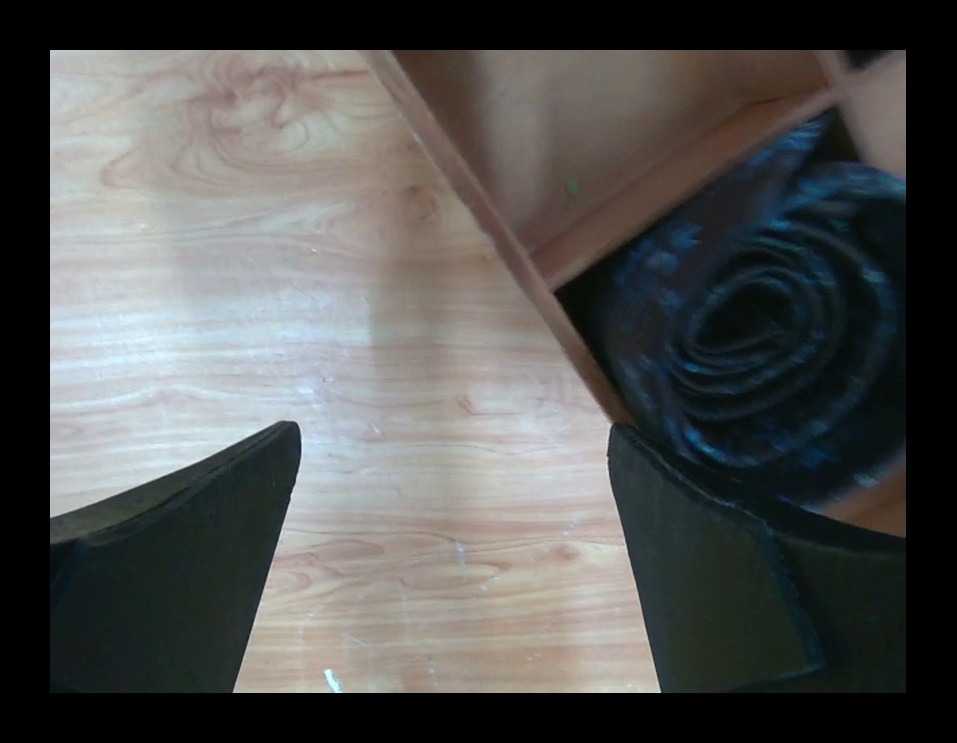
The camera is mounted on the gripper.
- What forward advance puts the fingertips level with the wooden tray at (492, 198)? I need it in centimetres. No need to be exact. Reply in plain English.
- 7 centimeters more.
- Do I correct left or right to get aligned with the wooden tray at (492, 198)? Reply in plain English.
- Right, no doubt.
